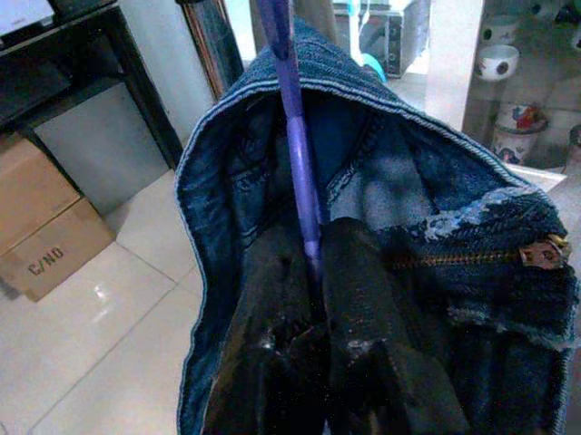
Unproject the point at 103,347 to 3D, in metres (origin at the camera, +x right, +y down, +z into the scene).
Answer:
(-0.483, 0.340, 0.933)

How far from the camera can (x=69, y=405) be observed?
84.0cm

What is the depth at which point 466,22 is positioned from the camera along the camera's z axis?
432 millimetres

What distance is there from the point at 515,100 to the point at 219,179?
572 mm

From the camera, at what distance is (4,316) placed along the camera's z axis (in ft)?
3.437

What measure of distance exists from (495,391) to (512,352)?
0.036ft

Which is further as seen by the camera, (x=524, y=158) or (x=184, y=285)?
(x=184, y=285)

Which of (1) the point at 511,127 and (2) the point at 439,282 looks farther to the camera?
(1) the point at 511,127

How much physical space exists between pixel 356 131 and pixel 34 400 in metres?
1.072

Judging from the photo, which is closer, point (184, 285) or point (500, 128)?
point (500, 128)

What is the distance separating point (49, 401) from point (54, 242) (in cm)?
43.9

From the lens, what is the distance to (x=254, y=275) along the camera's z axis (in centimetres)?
7.1

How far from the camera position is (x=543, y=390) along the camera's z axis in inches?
3.48

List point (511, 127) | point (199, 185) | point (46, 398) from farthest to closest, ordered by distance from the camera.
1. point (46, 398)
2. point (511, 127)
3. point (199, 185)

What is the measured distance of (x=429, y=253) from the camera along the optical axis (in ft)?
0.353

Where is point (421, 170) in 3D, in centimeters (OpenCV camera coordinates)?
(3.9, -1.3, 11.2)

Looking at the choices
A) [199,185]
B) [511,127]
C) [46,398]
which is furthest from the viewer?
[46,398]

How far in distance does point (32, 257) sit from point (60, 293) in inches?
5.11

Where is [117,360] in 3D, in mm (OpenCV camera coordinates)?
(-434, 361, 903)

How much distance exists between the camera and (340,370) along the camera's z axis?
5.7 cm

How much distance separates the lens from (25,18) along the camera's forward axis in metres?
0.855

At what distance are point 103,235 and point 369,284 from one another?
128.8cm

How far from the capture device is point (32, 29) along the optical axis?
34.69 inches
